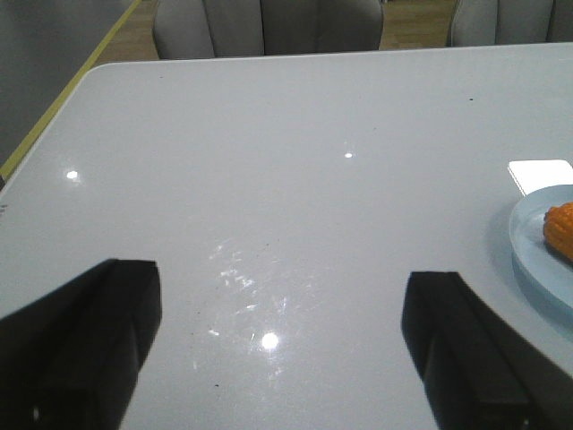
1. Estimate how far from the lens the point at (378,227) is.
46.9 centimeters, roughly.
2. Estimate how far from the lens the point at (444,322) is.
8.8 centimeters, roughly.
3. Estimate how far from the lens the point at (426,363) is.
9.3 centimeters, roughly.
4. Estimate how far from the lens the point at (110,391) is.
7.8 centimeters, roughly.
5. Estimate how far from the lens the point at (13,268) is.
45.3 centimeters, roughly.
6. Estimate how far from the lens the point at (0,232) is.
49.3 centimeters, roughly.
